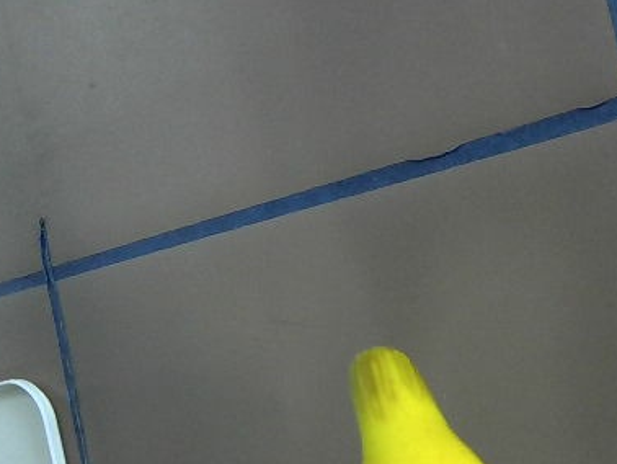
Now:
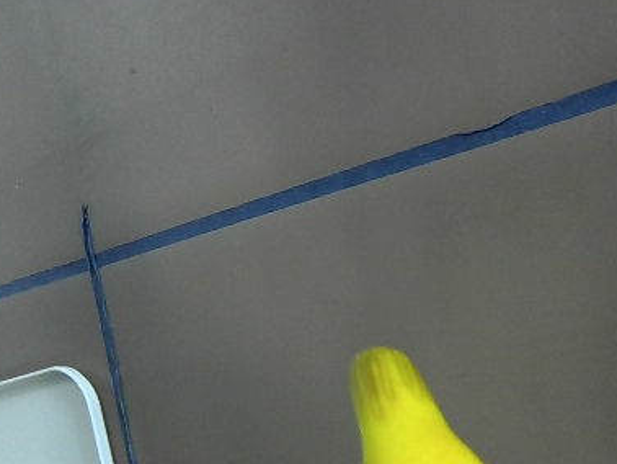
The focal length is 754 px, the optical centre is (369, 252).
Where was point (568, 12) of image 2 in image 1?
[518, 44]
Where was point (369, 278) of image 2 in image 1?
[323, 300]
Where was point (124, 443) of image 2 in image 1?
[80, 457]
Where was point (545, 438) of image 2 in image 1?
[492, 462]
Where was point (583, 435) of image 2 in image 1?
[528, 459]
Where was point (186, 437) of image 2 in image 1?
[142, 452]
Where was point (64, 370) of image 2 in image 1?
[20, 383]
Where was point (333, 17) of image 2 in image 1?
[290, 40]
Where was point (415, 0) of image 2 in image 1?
[370, 27]
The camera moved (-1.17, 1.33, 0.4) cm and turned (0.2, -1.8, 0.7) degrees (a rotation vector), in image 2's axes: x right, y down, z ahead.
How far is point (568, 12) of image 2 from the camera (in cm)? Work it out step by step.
Same point in image 1: (518, 44)
Lens distortion: small
Without the rotation = (518, 44) rotated by (-0.2, 1.8, -0.7) degrees = (540, 43)
Parallax in y = 43 - 12 = 31 px
Pixels from centre = 43 - 252 = -209 px
Depth = (focal length × move down - pixels from centre × move ahead) / parallax = (754 × 1.33 - (-209) × 0.4) / 31 = (1002.82 - (-83.6)) / 31 = 1086.42 / 31 = 35.0 cm
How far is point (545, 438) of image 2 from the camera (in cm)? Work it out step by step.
Same point in image 1: (492, 462)
Lens distortion: small
Without the rotation = (492, 462) rotated by (-0.2, 1.8, -0.7) degrees = (519, 464)
Parallax in x = 519 - 545 = -26 px
Pixels from centre = 519 - 369 = 150 px
Depth = (focal length × move right - pixels from centre × move ahead) / parallax = (754 × (-1.17) - 150 × 0.4) / (-26) = (-882.18 - 60) / (-26) = -942.18 / (-26) = 36.2 cm
